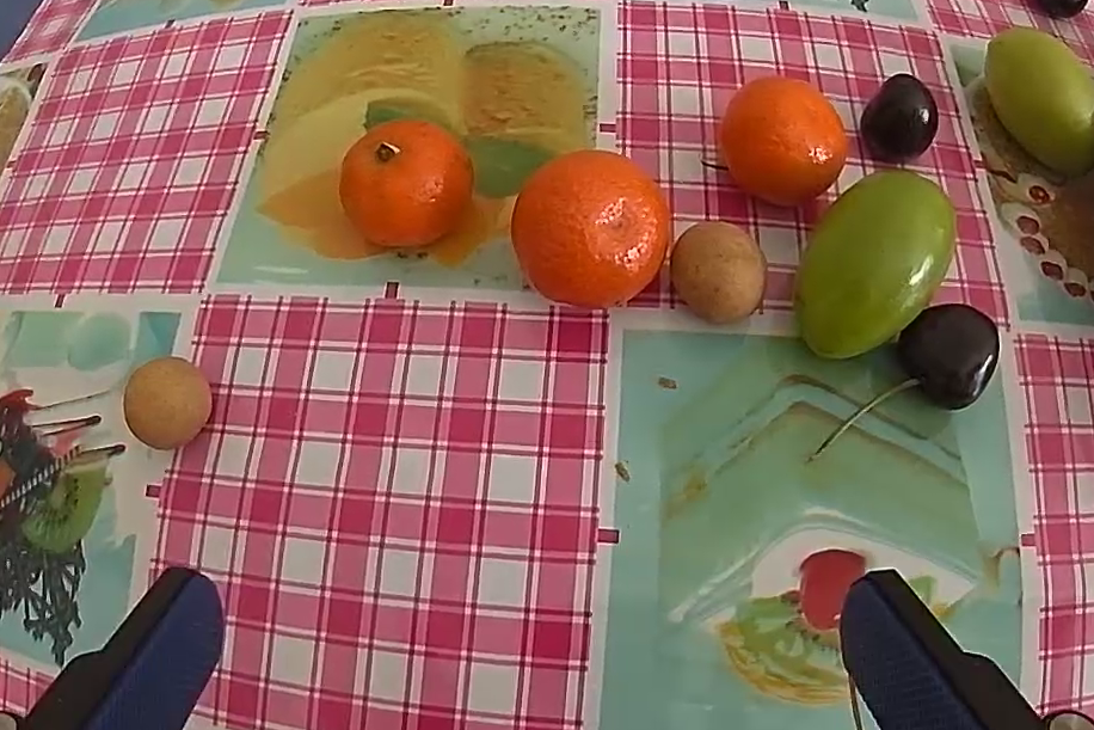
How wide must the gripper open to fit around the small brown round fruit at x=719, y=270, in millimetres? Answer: roughly 24 millimetres
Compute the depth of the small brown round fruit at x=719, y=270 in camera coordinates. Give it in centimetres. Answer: Around 17.5 centimetres.
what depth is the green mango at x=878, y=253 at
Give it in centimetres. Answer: I'd say 16.5 centimetres.
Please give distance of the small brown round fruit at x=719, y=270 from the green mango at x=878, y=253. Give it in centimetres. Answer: Roughly 4.1 centimetres.
